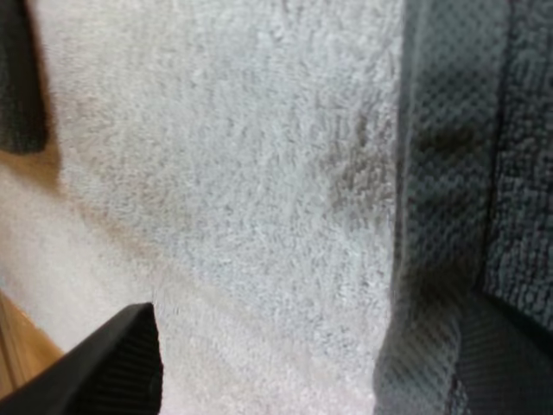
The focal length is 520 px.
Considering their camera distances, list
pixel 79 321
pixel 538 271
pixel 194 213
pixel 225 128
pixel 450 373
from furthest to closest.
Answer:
pixel 79 321 → pixel 194 213 → pixel 225 128 → pixel 450 373 → pixel 538 271

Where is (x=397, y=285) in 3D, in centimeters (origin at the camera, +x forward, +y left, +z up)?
(15.9, -3.4, -2.1)

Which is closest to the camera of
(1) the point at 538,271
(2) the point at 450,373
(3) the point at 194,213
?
(1) the point at 538,271

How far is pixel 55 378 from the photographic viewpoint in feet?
0.251

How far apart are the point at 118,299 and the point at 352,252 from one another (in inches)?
7.29

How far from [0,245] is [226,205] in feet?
1.005

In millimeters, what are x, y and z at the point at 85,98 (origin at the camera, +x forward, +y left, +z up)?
(258, 96, 57)

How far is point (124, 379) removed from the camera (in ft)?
0.293

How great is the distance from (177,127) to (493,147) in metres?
0.128

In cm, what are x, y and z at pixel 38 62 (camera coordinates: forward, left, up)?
(27.8, 12.8, 8.0)

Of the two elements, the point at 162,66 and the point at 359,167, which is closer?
the point at 359,167

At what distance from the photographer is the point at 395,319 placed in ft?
0.532

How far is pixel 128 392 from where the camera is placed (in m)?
0.090

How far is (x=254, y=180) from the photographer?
0.627ft

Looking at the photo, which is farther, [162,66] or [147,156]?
[147,156]

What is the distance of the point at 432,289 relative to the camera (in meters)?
0.145

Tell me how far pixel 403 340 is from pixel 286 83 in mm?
87

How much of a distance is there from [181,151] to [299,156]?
66 mm

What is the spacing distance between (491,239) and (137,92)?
0.157 metres

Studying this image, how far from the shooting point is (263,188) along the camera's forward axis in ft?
0.620

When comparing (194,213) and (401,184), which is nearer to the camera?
(401,184)

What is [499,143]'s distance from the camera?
126 millimetres

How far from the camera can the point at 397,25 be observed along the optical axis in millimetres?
133
